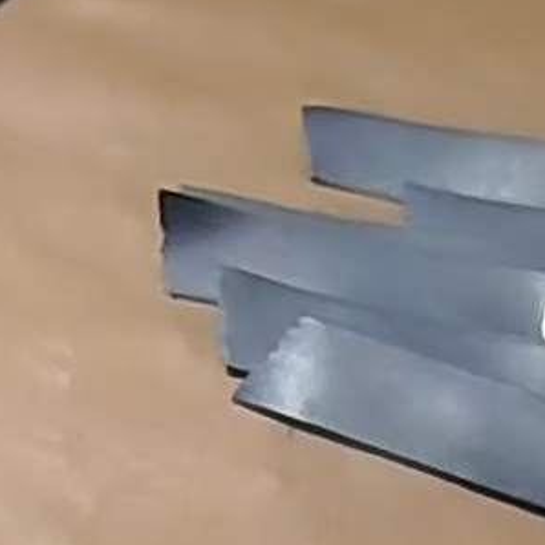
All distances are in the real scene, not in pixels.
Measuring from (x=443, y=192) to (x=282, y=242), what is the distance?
2.30 inches

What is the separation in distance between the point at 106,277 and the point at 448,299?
104mm

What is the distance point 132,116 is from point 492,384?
155mm

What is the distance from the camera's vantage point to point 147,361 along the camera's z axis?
385 mm

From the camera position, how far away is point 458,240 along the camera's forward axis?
0.406m

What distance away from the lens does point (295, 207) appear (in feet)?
1.359

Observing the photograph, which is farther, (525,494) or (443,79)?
(443,79)

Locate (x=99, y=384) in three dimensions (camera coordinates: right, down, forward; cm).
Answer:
(-5.0, 3.3, 37.9)

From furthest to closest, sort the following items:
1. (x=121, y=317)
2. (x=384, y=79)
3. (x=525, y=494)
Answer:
(x=384, y=79) > (x=121, y=317) > (x=525, y=494)

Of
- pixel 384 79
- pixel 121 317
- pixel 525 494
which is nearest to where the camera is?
pixel 525 494

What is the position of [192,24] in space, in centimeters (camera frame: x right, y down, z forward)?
(-2.7, -8.6, 46.6)

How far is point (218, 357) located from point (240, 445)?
0.095 feet

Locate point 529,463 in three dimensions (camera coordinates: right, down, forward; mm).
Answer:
(72, 53, 356)

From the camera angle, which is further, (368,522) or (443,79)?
(443,79)

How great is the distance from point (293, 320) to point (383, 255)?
38 millimetres

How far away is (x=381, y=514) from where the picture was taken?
35.7 cm

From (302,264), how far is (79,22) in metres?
0.132

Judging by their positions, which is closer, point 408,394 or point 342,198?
point 408,394

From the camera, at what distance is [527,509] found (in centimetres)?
35.1

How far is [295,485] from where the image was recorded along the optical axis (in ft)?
1.190

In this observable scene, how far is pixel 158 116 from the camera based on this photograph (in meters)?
0.439

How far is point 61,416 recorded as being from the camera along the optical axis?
0.373 metres

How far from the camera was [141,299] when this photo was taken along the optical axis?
0.396m
